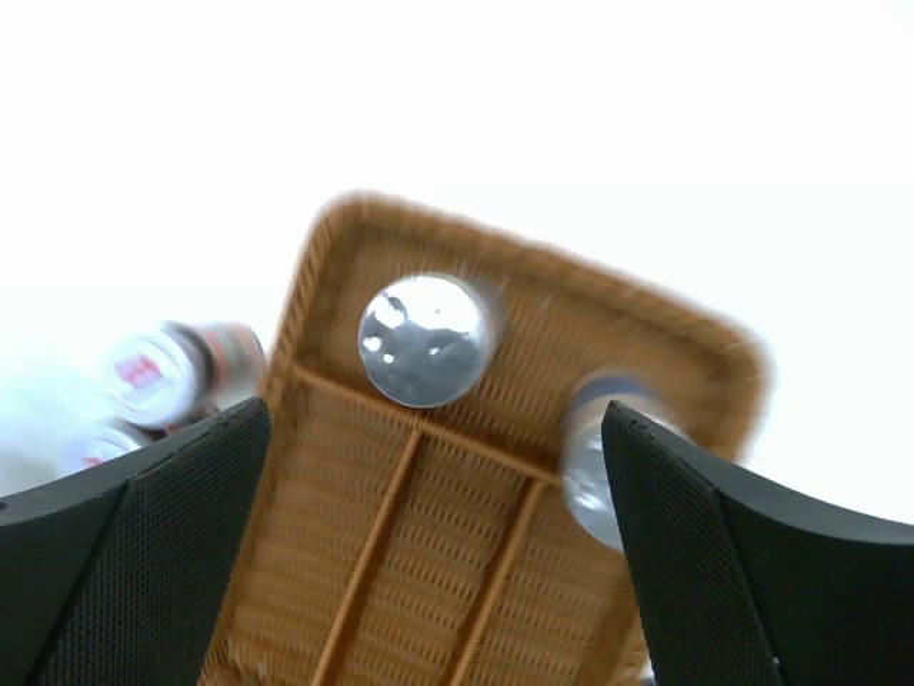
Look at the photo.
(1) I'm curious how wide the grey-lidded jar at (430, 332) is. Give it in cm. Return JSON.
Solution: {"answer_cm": 6.4}
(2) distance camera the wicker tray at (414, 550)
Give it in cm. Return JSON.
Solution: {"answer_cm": 42.6}
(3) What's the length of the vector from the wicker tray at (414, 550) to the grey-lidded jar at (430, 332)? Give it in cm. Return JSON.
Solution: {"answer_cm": 23.5}
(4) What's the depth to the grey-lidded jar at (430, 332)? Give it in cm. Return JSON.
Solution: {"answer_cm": 25.6}
